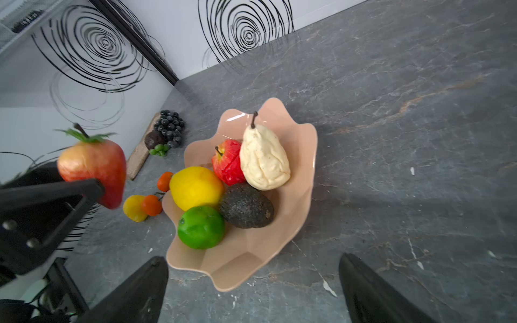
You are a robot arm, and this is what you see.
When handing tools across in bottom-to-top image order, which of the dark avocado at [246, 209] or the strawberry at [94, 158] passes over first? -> The dark avocado.
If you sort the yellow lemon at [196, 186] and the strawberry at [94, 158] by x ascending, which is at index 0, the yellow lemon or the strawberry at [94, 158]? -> The strawberry.
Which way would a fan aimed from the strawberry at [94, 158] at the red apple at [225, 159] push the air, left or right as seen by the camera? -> Right.
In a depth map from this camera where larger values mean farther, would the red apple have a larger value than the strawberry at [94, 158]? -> Yes.
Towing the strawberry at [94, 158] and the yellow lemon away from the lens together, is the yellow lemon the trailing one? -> No.
